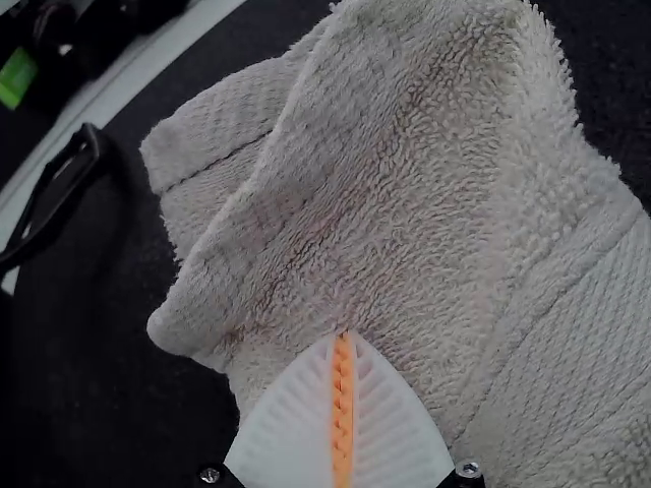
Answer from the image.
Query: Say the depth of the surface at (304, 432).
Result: 10.3 centimetres
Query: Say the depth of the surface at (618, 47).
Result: 14.3 centimetres
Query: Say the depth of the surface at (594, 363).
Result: 10.4 centimetres
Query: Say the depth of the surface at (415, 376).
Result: 12.0 centimetres
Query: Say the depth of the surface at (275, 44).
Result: 29.1 centimetres
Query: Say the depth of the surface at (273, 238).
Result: 13.4 centimetres
